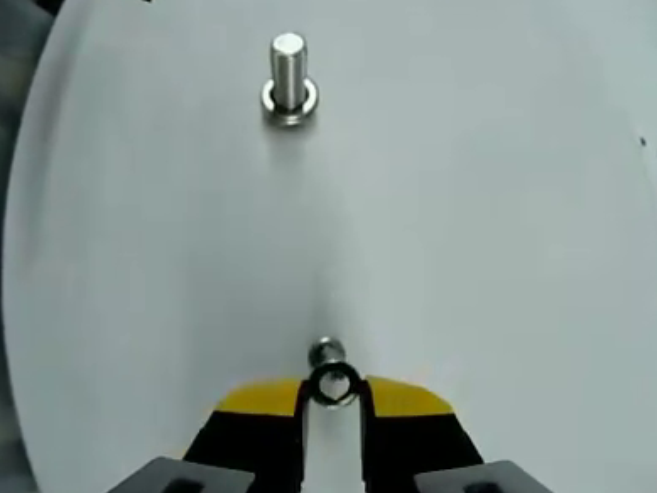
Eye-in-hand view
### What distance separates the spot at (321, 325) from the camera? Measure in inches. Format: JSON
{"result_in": 7.9}

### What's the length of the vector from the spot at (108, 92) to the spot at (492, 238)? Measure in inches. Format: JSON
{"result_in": 11.5}

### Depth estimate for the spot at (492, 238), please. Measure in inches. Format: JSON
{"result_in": 8.6}

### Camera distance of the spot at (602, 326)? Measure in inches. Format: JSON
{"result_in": 8.4}

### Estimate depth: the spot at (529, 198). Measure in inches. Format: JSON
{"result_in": 8.9}

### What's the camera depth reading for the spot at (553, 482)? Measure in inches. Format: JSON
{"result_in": 7.5}

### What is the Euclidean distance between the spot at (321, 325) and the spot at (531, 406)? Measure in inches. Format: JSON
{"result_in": 6.2}

